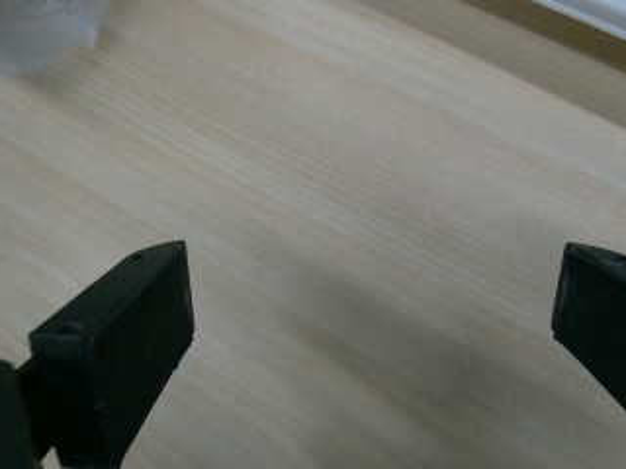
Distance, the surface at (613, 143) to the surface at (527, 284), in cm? 5.4 cm
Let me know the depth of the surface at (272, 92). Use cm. 15.4 cm
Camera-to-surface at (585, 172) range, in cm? 12.9 cm
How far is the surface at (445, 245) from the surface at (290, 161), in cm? 5.9 cm
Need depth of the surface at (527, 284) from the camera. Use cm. 12.6 cm
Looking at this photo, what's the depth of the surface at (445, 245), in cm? 13.3 cm
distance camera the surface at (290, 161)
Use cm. 14.8 cm
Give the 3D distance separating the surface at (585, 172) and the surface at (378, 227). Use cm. 6.8 cm
